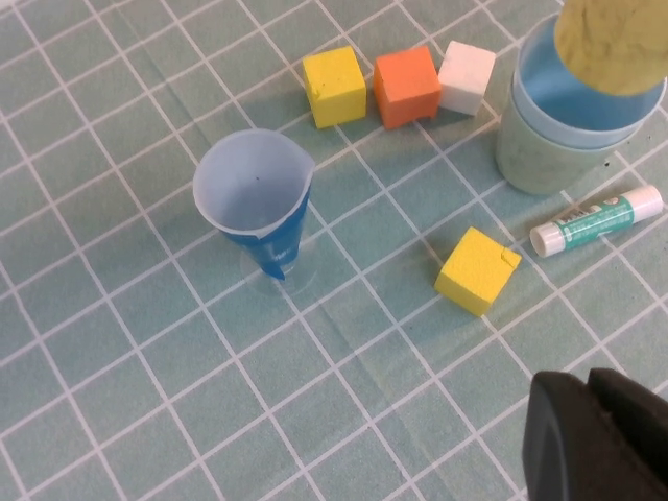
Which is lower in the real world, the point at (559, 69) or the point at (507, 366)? The point at (507, 366).
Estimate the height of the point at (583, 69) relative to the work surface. 14.4 cm.
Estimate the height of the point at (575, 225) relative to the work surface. 1.8 cm.
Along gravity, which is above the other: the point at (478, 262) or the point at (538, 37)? The point at (538, 37).
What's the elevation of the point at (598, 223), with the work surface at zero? 1.6 cm.
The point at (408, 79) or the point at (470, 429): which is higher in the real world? The point at (408, 79).
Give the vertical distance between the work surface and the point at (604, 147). 8.3 cm.
